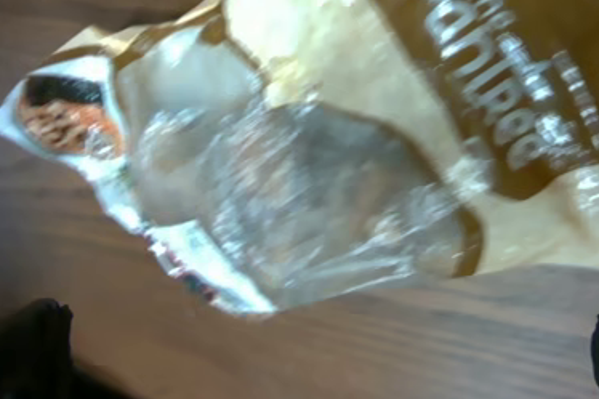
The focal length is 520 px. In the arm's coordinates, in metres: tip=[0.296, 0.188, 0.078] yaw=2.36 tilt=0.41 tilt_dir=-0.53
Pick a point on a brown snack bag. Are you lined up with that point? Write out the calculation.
Brown snack bag: pixel (478, 125)
Spot straight below the gripper: (425, 177)
Offset right in the image ≈ 0.012 m
Offset up in the image ≈ 0.018 m
Image right, in the arm's axes = (cos(yaw), sin(yaw)) = (cos(2.36), sin(2.36)) = (-0.710, 0.704)
Image up, in the arm's axes = (-sin(yaw), cos(yaw)) = (-0.704, -0.710)
Move = offset right · image right + offset up · image up = 0.012 · (-0.710, 0.704) + 0.018 · (-0.704, -0.710) = (-0.021, -0.004) m
Goal = tip + move = (0.296, 0.188) + (-0.021, -0.004) = (0.275, 0.184) m
Length of the move = √((-0.021)² + (-0.004)²) = 0.021 m
Lined up (within 0.02 m)? 0.021 ≥ 0.02, so no
